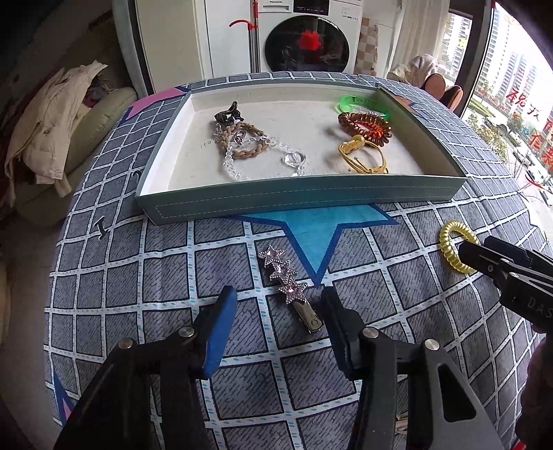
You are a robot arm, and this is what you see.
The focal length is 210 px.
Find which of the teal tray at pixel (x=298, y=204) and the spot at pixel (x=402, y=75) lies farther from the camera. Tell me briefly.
The spot at pixel (x=402, y=75) is further away.
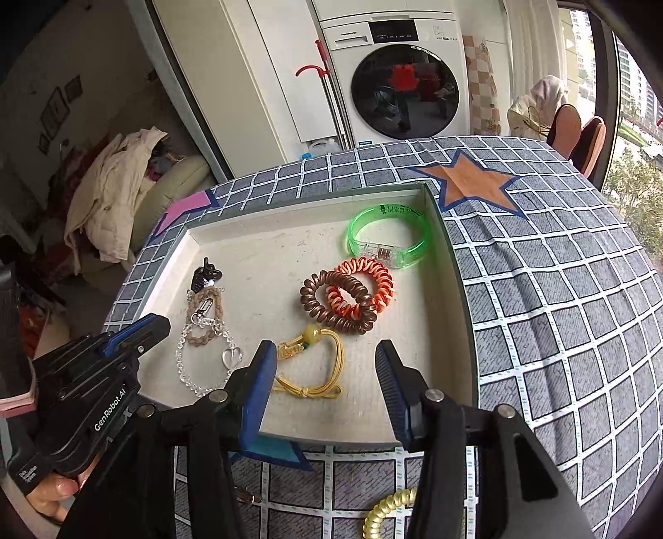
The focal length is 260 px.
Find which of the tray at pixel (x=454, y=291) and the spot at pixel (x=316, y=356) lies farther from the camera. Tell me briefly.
The spot at pixel (x=316, y=356) is further away.
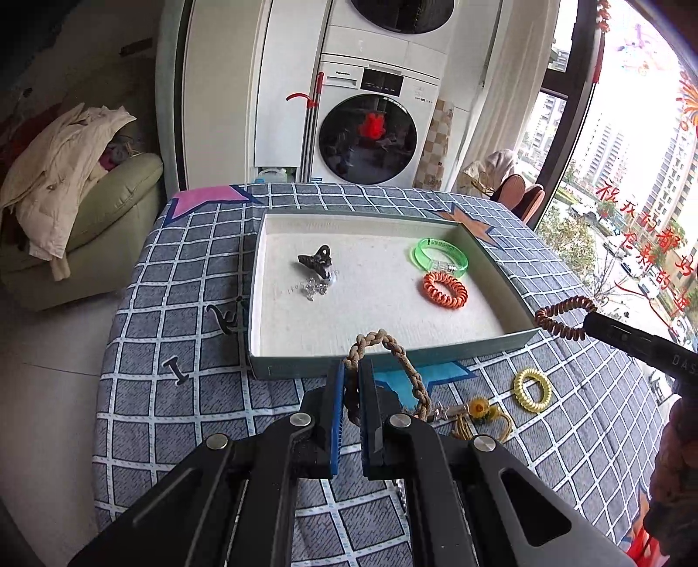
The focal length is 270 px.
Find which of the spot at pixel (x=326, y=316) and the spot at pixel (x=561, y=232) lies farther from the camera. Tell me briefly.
The spot at pixel (x=561, y=232) is further away.
